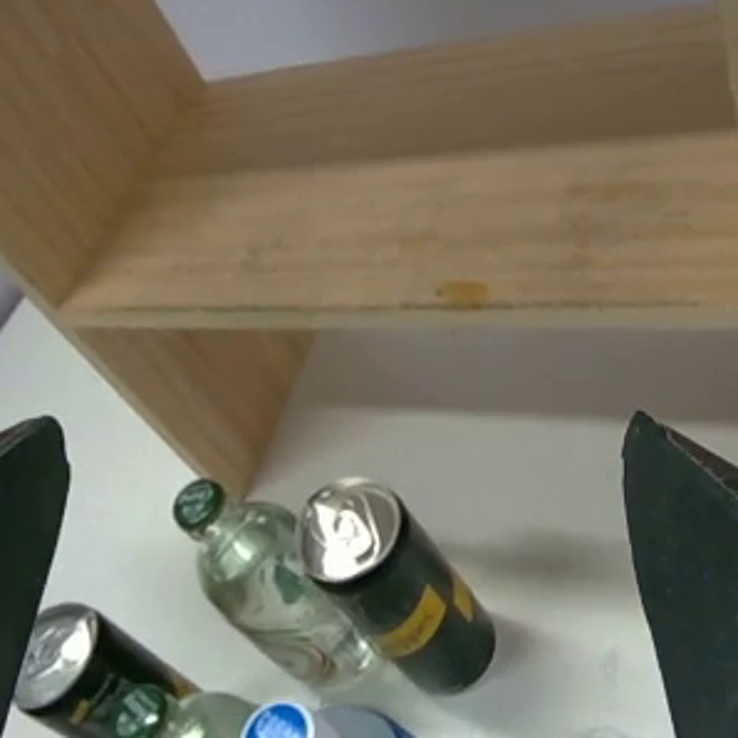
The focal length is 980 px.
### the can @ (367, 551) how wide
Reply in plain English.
It measures about 5.1cm.

